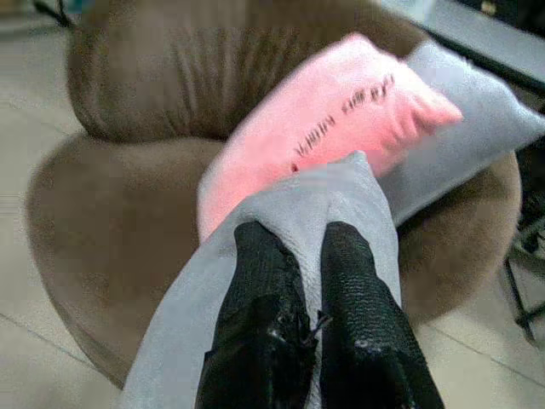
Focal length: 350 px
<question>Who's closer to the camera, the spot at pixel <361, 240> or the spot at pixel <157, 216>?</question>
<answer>The spot at pixel <361, 240> is closer to the camera.</answer>
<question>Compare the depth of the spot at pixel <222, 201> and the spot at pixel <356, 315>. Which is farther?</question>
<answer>I think the spot at pixel <222, 201>.</answer>
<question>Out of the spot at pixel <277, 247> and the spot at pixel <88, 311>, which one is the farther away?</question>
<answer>the spot at pixel <88, 311></answer>
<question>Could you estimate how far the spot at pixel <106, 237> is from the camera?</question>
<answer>Approximately 20.8in.</answer>
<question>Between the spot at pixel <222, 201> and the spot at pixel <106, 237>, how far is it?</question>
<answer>roughly 7.7in</answer>
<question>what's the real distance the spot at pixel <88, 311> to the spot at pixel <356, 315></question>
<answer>Somewhere around 19.6in.</answer>
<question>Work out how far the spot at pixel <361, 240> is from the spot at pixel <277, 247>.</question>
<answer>0.8in or so.</answer>
